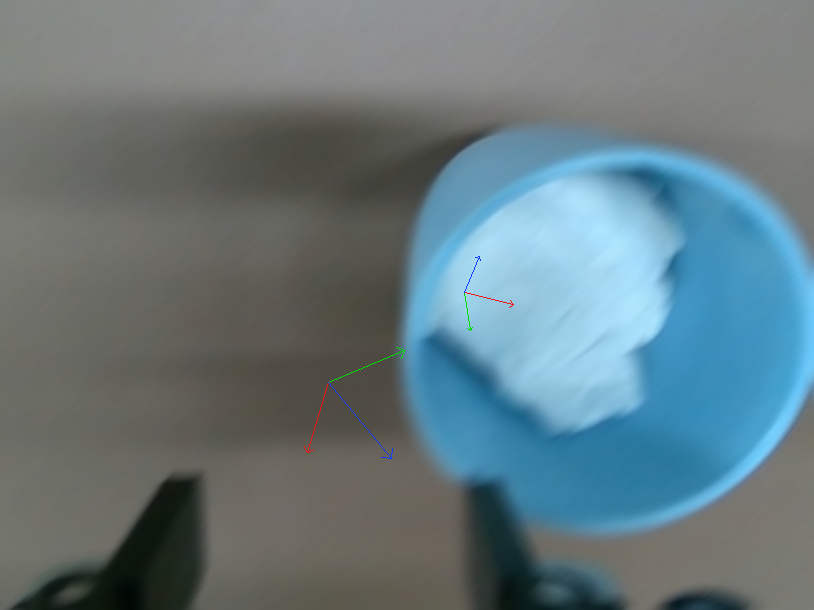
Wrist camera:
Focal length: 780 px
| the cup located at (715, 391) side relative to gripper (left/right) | right |
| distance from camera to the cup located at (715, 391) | 16 centimetres |
